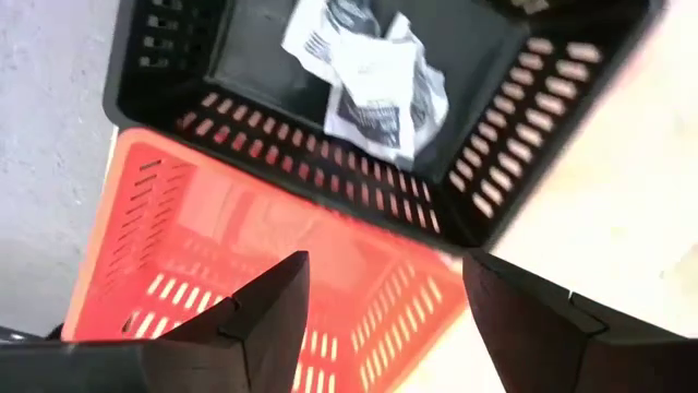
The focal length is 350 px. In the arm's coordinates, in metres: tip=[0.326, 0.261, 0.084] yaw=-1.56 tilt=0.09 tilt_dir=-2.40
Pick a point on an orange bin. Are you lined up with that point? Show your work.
Orange bin: pixel (197, 227)
Going straight down, the gripper lands at: (372, 213)
Error right in the picture ≈ -0.090 m
Error up in the picture ≈ -0.031 m
Picture right, in the arm's axes = (cos(yaw), sin(yaw)) = (cos(-1.56), sin(-1.56)) = (0.011, -1.000)
Picture up, in the arm's axes = (-sin(yaw), cos(yaw)) = (1.000, 0.011)
Move = error right * picture right + error up * picture up = -0.090 * (0.011, -1.000) + (-0.031) * (1.000, 0.011) = (-0.032, 0.090) m
Goal = tip + move = (0.326, 0.261) + (-0.032, 0.090) = (0.294, 0.351) m
Distance to move = sqrt((-0.032)^2 + 0.090^2) = 0.096 m
Lined up (within 0.02 m)? 0.096 >= 0.02, so no
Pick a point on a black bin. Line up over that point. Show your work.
Black bin: pixel (207, 83)
Going straight down, the gripper lands at: (372, 213)
Error right in the picture ≈ -0.071 m
Error up in the picture ≈ 0.046 m
Picture right, in the arm's axes = (cos(yaw), sin(yaw)) = (cos(-1.56), sin(-1.56)) = (0.011, -1.000)
Picture up, in the arm's axes = (-sin(yaw), cos(yaw)) = (1.000, 0.011)
Move = error right * picture right + error up * picture up = -0.071 * (0.011, -1.000) + 0.046 * (1.000, 0.011) = (0.045, 0.072) m
Goal = tip + move = (0.326, 0.261) + (0.045, 0.072) = (0.371, 0.333) m
Distance to move = sqrt(0.045^2 + 0.072^2) = 0.085 m
Already lined up (within 0.02 m)? 0.085 >= 0.02, so no
